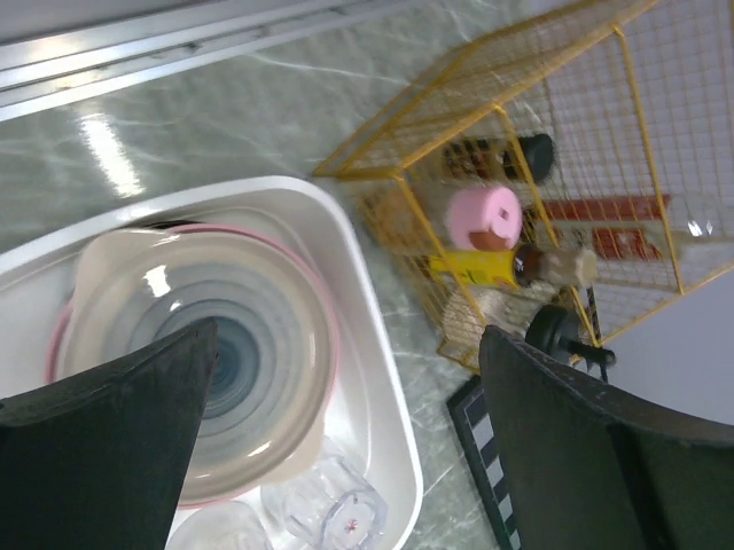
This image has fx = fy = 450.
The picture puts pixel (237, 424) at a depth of 33.2 cm.
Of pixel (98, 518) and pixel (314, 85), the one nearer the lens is pixel (98, 518).
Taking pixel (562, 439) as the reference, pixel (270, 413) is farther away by 25.9 cm.
